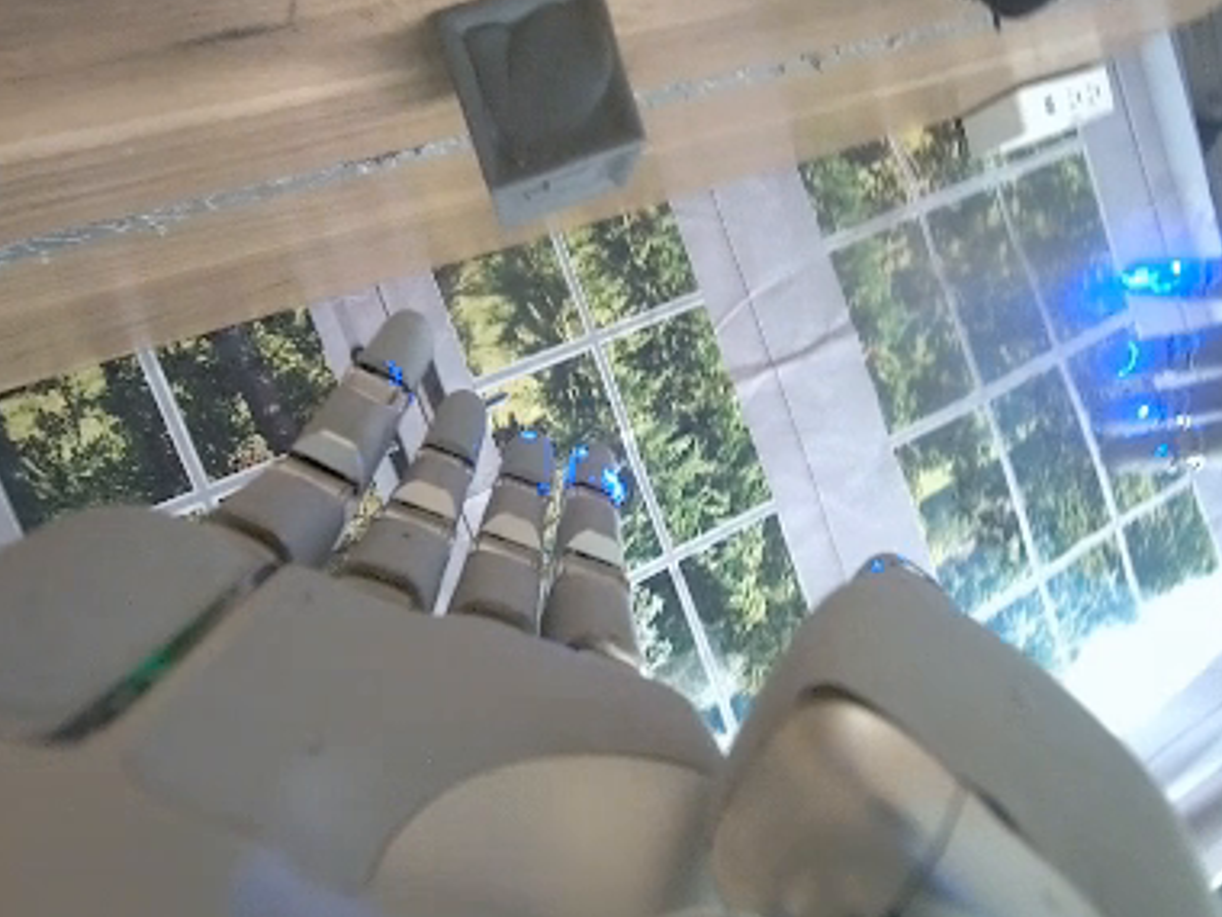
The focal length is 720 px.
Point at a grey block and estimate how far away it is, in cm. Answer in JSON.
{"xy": [535, 65], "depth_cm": 22.5}
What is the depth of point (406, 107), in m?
0.278
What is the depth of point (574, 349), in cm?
62.6
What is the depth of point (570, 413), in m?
0.624
